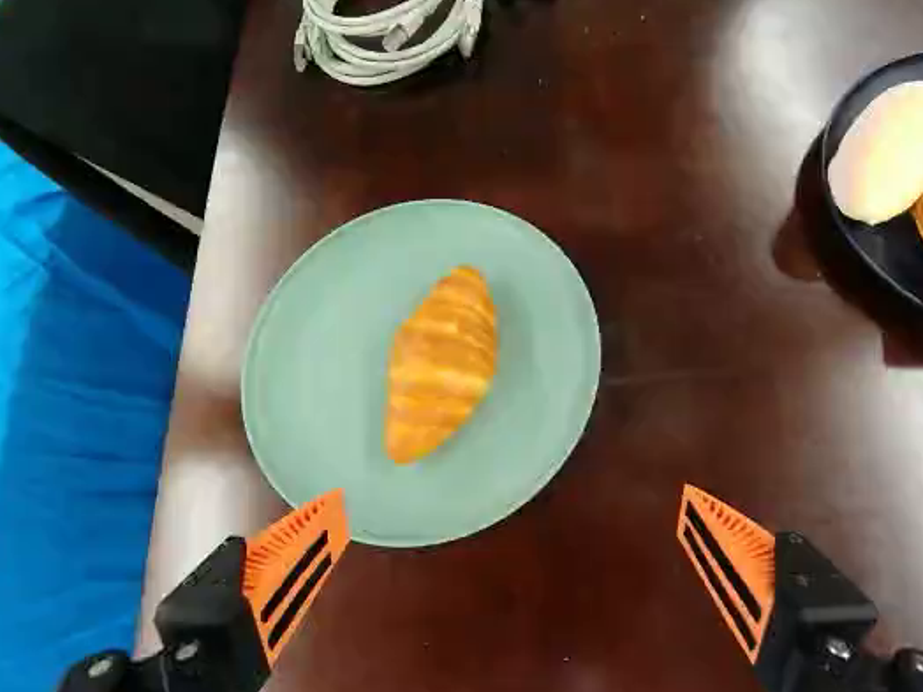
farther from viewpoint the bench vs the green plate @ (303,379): The green plate
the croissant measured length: 12 centimeters
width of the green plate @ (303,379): 26 centimeters
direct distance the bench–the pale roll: 33 centimeters
